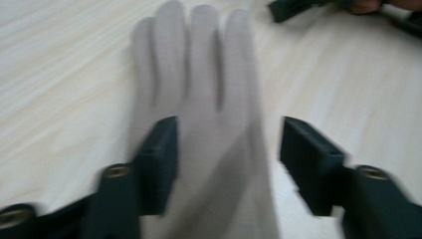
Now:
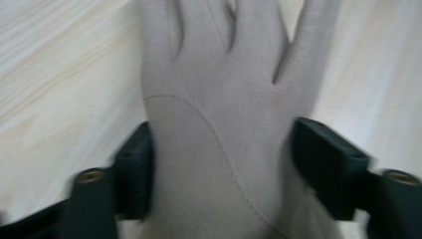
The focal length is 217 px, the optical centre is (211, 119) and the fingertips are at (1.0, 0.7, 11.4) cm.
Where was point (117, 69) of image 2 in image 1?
[123, 97]
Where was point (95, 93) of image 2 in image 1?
[106, 114]
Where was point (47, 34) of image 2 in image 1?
[70, 67]
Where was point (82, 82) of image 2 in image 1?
[97, 105]
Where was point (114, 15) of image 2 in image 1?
[120, 56]
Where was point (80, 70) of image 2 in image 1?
[95, 96]
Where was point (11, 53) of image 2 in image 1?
[42, 81]
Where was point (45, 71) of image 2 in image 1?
[68, 95]
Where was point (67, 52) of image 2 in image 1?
[85, 82]
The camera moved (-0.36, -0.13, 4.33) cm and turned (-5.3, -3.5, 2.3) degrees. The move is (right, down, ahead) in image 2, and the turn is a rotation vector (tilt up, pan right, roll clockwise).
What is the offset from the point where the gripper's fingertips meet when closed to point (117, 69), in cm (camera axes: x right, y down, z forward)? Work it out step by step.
Match in image 1: (123, 97)
Lens distortion: small
With the camera's turn undone = (123, 97) rotated by (5.3, 3.5, -2.3) degrees = (136, 80)
Shift in x = 136 - 117 = 19 px
Pixels from centre = 136 - 211 = -75 px
Depth = (focal length * move right - pixels from centre * move ahead) / shift = (217 * (-0.36) - (-75) * 4.33) / 19 = (-78.12 - (-324.75)) / 19 = 246.63 / 19 = 13.0 cm
Right of the camera = (x - centre x) * depth / focal length = (117 - 211) * 13.0 / 217 = -5.6 cm
Down from the camera = (y - centre y) * depth / focal length = (69 - 119) * 13.0 / 217 = -3.0 cm
From the fingertips = (right, down, depth) - fingertips = (-5.6, -3.0, 13.0) - (1.0, 0.7, 11.4) = (-6.6, -3.7, 1.6) cm
Is that point where the fingertips would close? no
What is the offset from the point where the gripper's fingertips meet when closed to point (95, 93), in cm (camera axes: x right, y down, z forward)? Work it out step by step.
Match in image 1: (106, 114)
Lens distortion: small
With the camera's turn undone = (106, 114) rotated by (5.3, 3.5, -2.3) degrees = (121, 98)
Shift in x = 121 - 95 = 26 px
Pixels from centre = 121 - 211 = -90 px
Depth = (focal length * move right - pixels from centre * move ahead) / shift = (217 * (-0.36) - (-90) * 4.33) / 26 = (-78.12 - (-389.7)) / 26 = 311.58 / 26 = 12.0 cm
Right of the camera = (x - centre x) * depth / focal length = (95 - 211) * 12.0 / 217 = -6.4 cm
Down from the camera = (y - centre y) * depth / focal length = (93 - 119) * 12.0 / 217 = -1.4 cm
From the fingertips = (right, down, depth) - fingertips = (-6.4, -1.4, 12.0) - (1.0, 0.7, 11.4) = (-7.4, -2.1, 0.6) cm
Is that point where the fingertips would close? no
